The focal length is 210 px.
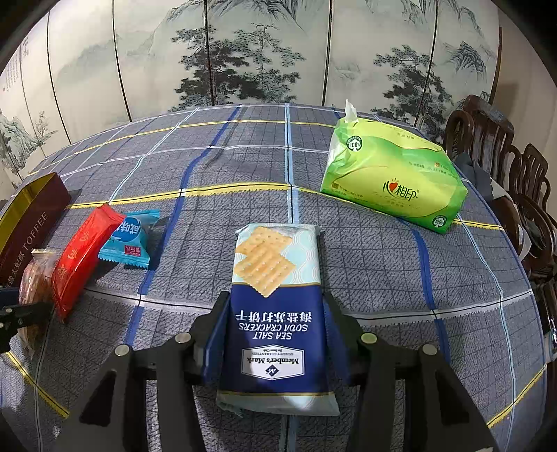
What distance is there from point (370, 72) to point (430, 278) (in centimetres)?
97.8

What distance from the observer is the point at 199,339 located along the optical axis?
7.5 centimetres

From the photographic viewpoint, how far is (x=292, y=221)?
0.167 meters

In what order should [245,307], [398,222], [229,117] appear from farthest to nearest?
1. [229,117]
2. [398,222]
3. [245,307]

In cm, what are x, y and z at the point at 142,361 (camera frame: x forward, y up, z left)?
(6.2, -4.7, 5.2)

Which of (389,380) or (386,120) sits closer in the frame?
(389,380)

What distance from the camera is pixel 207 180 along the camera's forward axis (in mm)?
205

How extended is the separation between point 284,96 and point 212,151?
2.461 feet

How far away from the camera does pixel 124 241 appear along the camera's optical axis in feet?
0.421

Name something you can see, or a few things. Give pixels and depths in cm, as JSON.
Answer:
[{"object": "cracker pack", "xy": [274, 312], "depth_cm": 10.5}, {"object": "green tissue pack", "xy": [393, 180], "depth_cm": 14.9}]

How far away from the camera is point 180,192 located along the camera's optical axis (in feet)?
0.636

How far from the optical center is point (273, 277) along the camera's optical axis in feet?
0.390

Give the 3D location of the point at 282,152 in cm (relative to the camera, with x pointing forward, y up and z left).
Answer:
(24.6, 10.8, -1.0)

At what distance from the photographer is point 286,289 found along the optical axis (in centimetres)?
11.4

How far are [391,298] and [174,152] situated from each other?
11.88 inches

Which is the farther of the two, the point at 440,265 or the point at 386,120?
the point at 386,120

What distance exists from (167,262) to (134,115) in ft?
3.673

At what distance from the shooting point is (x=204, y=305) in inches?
4.81
